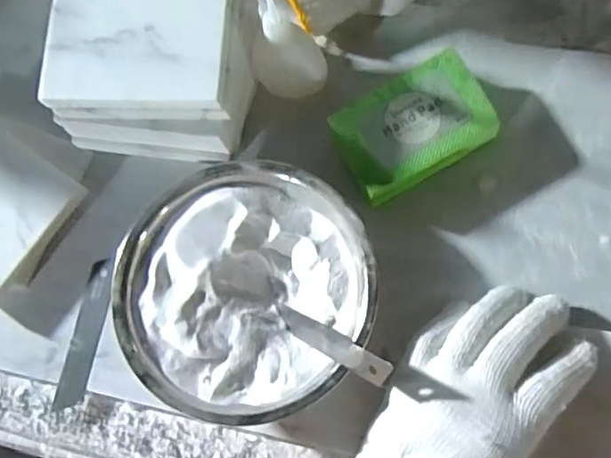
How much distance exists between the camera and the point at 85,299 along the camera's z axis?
0.39m

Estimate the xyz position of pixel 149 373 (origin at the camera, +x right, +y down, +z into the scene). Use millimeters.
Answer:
(-88, 84, 329)

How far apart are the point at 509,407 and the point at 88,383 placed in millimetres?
260

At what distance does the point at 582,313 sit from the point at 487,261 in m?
0.07

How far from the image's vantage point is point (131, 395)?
14.53 inches

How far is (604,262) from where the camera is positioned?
342mm

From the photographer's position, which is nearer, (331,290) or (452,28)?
(331,290)

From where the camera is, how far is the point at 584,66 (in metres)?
0.38

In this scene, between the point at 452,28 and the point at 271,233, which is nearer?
the point at 271,233

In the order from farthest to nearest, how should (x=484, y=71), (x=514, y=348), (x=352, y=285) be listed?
(x=484, y=71) → (x=352, y=285) → (x=514, y=348)

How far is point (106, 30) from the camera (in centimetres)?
33.1

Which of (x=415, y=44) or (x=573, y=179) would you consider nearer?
(x=573, y=179)

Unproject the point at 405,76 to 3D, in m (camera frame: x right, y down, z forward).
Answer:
(0.063, -0.094, 0.360)

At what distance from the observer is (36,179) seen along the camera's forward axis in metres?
0.40

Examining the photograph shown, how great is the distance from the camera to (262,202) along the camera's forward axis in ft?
1.15

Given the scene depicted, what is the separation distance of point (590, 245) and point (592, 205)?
2.6cm

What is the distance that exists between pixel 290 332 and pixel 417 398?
0.286ft

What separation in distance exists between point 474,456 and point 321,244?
0.15 meters

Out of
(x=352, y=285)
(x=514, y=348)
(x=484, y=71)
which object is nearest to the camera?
(x=514, y=348)

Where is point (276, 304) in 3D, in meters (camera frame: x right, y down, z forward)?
(-0.017, 0.047, 0.348)

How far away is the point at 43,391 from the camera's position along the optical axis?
1.251ft

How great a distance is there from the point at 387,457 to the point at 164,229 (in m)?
0.19

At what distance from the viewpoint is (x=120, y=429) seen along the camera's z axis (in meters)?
0.37
